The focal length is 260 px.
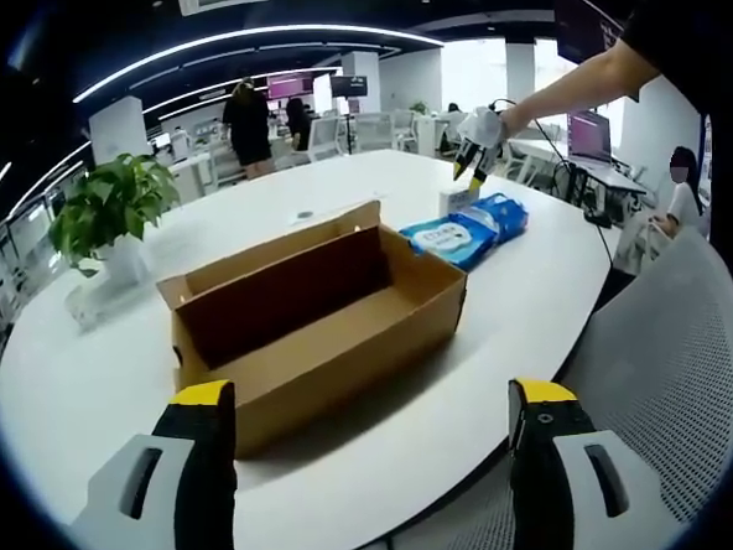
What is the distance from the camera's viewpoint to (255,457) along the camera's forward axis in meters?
0.192

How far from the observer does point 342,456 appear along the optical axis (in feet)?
0.646

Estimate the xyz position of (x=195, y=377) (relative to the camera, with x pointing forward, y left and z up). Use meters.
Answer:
(0.212, 0.176, -0.105)

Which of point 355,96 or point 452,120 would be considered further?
point 452,120

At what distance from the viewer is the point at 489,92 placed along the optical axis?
3825mm

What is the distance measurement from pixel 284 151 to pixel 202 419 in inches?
129.89

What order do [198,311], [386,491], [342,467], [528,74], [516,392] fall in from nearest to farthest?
1. [516,392]
2. [386,491]
3. [342,467]
4. [198,311]
5. [528,74]

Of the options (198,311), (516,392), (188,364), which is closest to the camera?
(516,392)

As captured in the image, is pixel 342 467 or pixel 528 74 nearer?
pixel 342 467

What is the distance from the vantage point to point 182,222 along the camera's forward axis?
0.721 m

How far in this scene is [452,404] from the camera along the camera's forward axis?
23.0 cm

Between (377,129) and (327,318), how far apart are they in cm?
323.3

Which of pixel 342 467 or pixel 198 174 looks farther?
pixel 198 174

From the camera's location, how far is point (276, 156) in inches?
110.81

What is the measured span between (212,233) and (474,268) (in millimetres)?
628

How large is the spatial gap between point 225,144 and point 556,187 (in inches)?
144.94

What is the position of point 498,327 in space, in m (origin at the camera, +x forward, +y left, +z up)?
(0.302, -0.169, -0.069)

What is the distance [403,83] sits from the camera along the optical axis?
523.6 centimetres

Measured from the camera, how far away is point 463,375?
25.6cm

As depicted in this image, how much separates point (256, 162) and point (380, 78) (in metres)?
5.365

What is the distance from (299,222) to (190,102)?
6.644m

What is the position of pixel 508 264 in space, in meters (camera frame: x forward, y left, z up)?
(0.407, -0.245, 0.017)

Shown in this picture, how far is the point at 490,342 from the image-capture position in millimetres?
285
